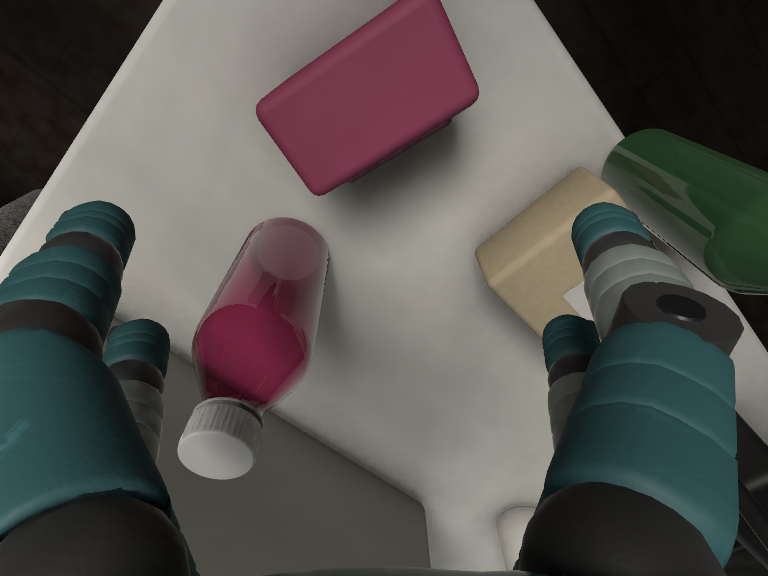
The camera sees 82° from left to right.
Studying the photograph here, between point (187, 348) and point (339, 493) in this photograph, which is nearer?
point (187, 348)

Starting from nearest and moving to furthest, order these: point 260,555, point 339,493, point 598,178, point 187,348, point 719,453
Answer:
point 719,453, point 598,178, point 260,555, point 187,348, point 339,493

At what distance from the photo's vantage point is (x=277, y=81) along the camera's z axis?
25.5 centimetres

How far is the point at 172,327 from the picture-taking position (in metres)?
0.348

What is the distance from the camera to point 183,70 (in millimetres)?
251

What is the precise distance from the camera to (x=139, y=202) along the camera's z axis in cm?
29.3

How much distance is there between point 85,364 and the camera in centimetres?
6.1

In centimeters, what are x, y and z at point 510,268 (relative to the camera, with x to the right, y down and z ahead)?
(7.7, -1.2, 26.9)

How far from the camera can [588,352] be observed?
12.3cm

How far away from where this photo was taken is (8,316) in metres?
0.067

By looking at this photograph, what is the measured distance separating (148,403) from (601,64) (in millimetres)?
1083

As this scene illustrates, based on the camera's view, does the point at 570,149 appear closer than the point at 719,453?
No

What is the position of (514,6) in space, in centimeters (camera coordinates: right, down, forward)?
(7.1, -15.2, 23.8)

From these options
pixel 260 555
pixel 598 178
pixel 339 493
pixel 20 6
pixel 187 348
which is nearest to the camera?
pixel 598 178

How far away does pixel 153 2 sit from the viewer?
850mm

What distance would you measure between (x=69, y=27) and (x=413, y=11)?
40.45 inches

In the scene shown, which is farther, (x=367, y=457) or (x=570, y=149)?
(x=367, y=457)

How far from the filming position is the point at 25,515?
41 millimetres

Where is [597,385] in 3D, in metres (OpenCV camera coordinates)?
(0.030, 0.014, 0.062)

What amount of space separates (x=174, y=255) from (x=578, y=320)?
278 mm

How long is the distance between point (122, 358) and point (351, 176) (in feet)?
0.416

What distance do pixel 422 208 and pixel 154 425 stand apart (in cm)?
22.8

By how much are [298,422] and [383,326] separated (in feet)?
0.447
